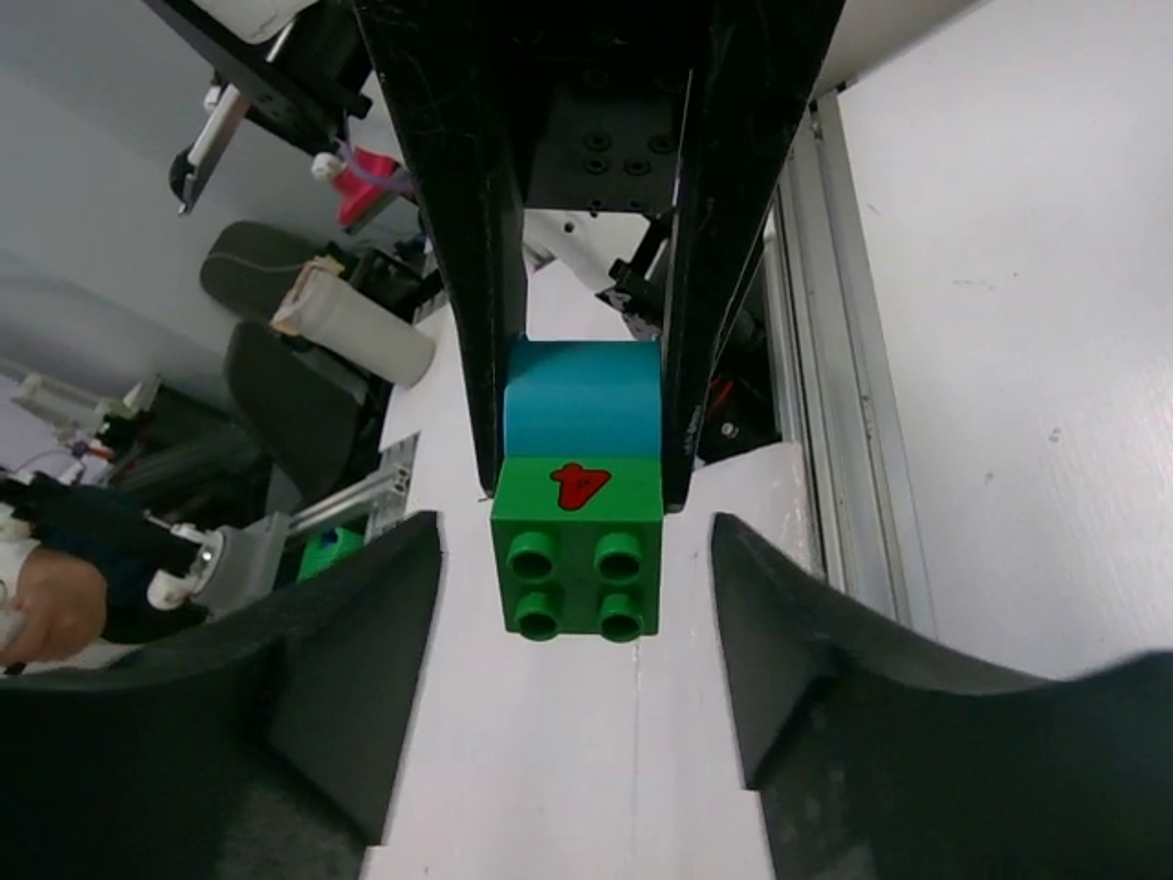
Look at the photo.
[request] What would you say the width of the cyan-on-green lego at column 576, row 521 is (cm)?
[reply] Around 3.1 centimetres across.
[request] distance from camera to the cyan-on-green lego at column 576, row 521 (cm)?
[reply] 13.0 centimetres or so.
